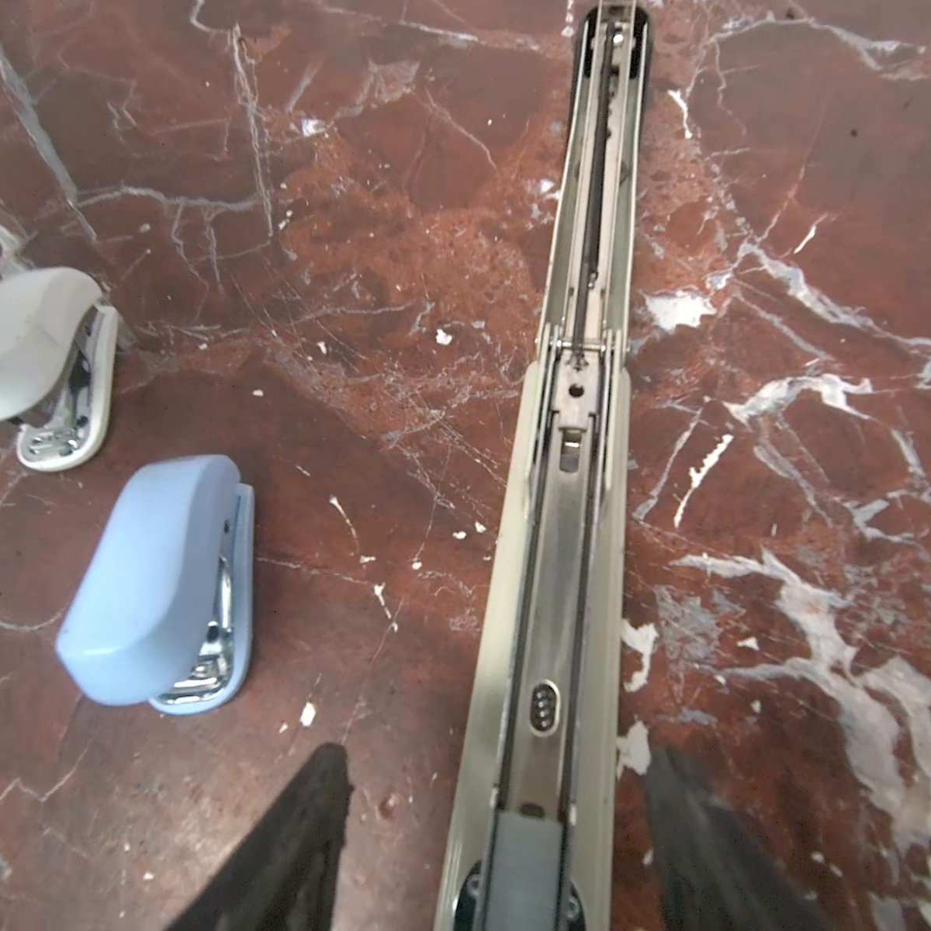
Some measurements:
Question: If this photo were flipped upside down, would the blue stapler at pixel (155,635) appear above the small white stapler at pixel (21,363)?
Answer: yes

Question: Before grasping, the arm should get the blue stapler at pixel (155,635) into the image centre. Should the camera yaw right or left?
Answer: left

